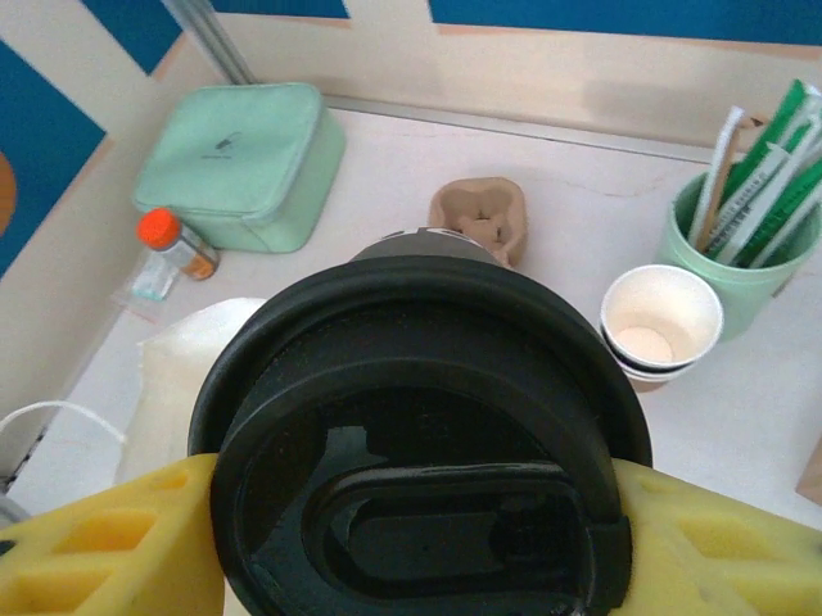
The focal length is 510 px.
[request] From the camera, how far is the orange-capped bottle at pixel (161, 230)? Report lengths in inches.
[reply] 25.0 in
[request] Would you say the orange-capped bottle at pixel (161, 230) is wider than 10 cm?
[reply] no
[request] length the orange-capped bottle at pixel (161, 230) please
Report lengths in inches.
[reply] 4.6 in
